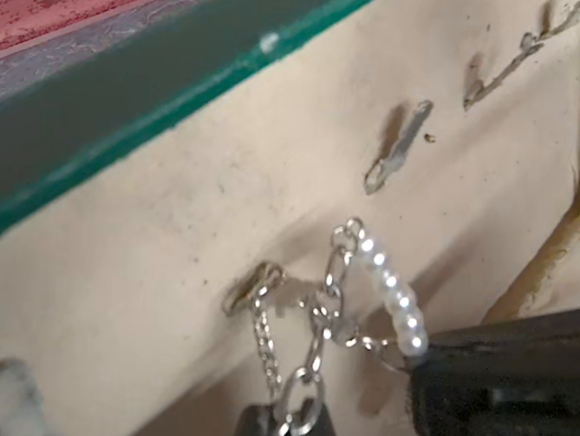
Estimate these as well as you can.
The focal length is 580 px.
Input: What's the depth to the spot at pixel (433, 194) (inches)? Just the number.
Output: 5.7
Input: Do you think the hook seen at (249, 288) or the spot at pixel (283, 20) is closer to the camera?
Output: spot at pixel (283, 20)
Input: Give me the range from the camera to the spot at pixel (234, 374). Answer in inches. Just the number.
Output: 4.4
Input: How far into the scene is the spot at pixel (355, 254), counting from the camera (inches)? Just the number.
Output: 4.6
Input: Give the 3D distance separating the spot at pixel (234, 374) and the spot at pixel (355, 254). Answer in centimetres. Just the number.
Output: 3.0
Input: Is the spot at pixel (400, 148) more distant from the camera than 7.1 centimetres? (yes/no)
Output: yes
